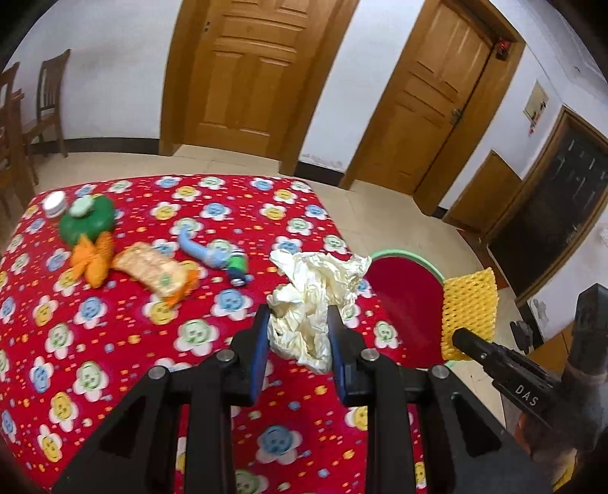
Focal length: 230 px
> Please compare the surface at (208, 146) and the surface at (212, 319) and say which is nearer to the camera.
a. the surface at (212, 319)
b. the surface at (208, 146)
a.
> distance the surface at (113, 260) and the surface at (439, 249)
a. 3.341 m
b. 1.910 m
b.
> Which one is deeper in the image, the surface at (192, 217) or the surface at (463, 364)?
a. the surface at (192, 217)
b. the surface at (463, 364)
b.
